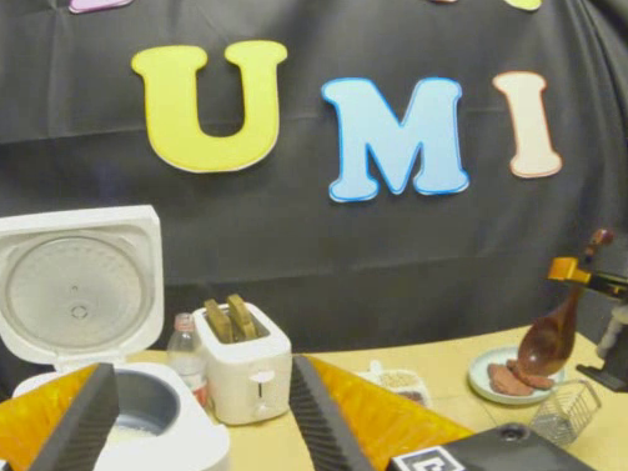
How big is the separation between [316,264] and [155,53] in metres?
0.71

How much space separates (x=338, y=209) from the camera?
3.161 feet

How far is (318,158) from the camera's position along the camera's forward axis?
937 mm

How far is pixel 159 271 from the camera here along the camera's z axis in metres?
0.55

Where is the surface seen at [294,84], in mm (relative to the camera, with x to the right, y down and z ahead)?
(-34, -409, 898)

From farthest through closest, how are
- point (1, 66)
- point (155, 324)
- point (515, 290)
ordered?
point (515, 290), point (1, 66), point (155, 324)

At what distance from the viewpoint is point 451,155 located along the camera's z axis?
3.181 feet

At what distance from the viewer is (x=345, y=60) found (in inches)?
35.48

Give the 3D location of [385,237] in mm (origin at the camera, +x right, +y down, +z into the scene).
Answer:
(180, 10, 991)

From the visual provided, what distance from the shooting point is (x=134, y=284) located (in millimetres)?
543

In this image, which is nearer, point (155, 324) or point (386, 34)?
point (155, 324)

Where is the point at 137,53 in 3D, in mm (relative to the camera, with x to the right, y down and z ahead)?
(-418, -519, 823)

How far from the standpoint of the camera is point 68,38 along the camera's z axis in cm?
77.6

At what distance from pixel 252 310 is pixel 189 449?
1.454 feet

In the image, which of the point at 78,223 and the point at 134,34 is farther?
the point at 134,34

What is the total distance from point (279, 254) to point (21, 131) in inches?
30.05

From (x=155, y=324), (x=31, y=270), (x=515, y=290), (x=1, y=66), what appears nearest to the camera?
(x=31, y=270)

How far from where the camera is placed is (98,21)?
0.79 metres

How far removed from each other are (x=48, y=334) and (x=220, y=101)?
700 mm

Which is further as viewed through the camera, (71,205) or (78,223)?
(71,205)

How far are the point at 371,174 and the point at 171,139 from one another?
1.620ft

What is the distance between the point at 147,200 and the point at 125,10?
58.9cm

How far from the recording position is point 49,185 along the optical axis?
829 millimetres
